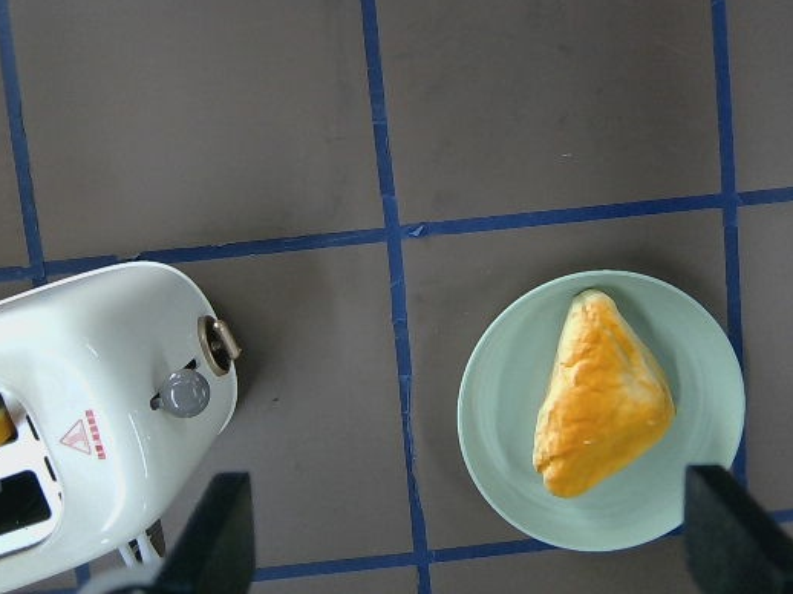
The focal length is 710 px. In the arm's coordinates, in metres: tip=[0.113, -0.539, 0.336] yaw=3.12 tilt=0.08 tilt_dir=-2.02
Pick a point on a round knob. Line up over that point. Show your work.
Round knob: pixel (184, 394)
Spot straight below the gripper: (414, 290)
Error right in the picture ≈ -0.119 m
Error up in the picture ≈ -0.030 m
Picture right, in the arm's axes = (cos(yaw), sin(yaw)) = (cos(3.12), sin(3.12)) = (-1.000, 0.022)
Picture up, in the arm's axes = (-sin(yaw), cos(yaw)) = (-0.022, -1.000)
Move = error right × picture right + error up × picture up = -0.119 × (-1.000, 0.022) + (-0.030) × (-0.022, -1.000) = (0.120, 0.027) m
Target = tip + move = (0.113, -0.539) + (0.120, 0.027) = (0.233, -0.512) m
Distance to move = √(0.120² + 0.027²) = 0.123 m
Lined up before moving (within 0.02 m)? 0.123 ≥ 0.02, so no
